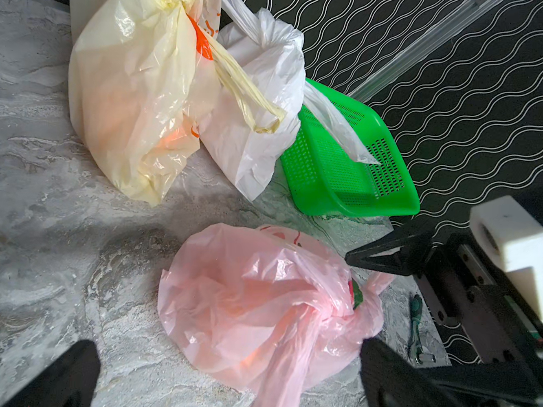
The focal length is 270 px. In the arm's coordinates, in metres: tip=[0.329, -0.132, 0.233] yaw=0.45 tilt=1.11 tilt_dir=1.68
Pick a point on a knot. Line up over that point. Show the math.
Knot: pixel (329, 309)
Going straight down, the gripper lands at: (98, 369)
Error right in the picture ≈ 0.127 m
Error up in the picture ≈ 0.037 m
Picture right, in the arm's axes = (cos(yaw), sin(yaw)) = (cos(0.45), sin(0.45)) = (0.900, 0.435)
Picture up, in the arm's axes = (-sin(yaw), cos(yaw)) = (-0.435, 0.900)
Move = error right × picture right + error up × picture up = 0.127 × (0.900, 0.435) + 0.037 × (-0.435, 0.900) = (0.098, 0.089) m
Target = tip + move = (0.329, -0.132) + (0.098, 0.089) = (0.427, -0.043) m
Length of the move = √(0.098² + 0.089²) = 0.132 m
Already lined up (within 0.02 m)? 0.132 ≥ 0.02, so no
